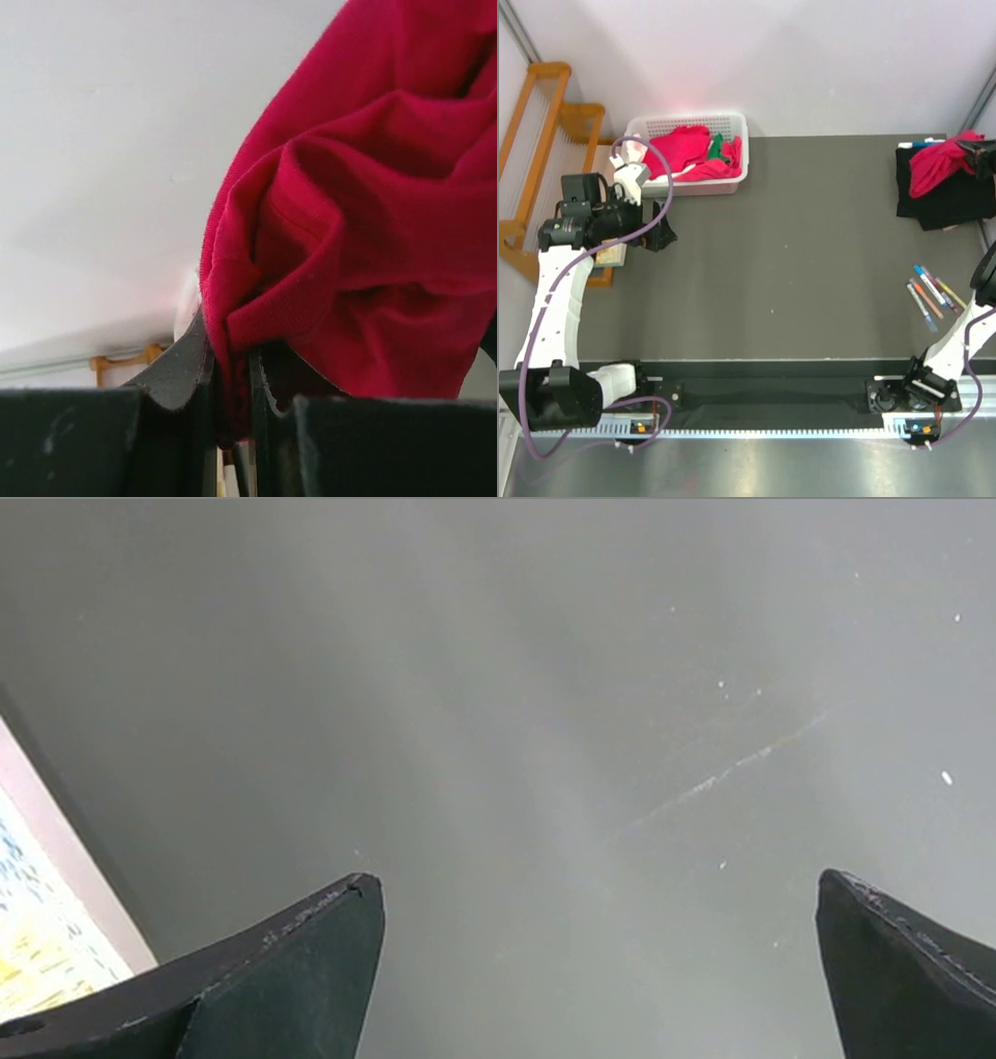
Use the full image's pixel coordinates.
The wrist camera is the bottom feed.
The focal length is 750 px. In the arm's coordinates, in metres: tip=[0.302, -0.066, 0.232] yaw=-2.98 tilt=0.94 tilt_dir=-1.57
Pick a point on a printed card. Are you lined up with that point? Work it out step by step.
Printed card: at (18, 891)
Where the gripper would land if lowered straight down: (506, 859)
Gap right in the image ~ -0.184 m
Gap up in the image ~ -0.009 m
Image right, in the arm's axes = (cos(yaw), sin(yaw)) = (cos(-2.98), sin(-2.98)) = (-0.987, -0.161)
Image up, in the arm's axes = (-sin(yaw), cos(yaw)) = (0.161, -0.987)
Move = gap right * image right + gap up * image up = -0.184 * (-0.987, -0.161) + (-0.009) * (0.161, -0.987) = (0.180, 0.039) m
New position = tip + move = (0.302, -0.066) + (0.180, 0.039) = (0.482, -0.027) m
Distance to move = sqrt(0.180**2 + 0.039**2) = 0.184 m
Lined up (within 0.02 m)? 0.184 >= 0.02, so no
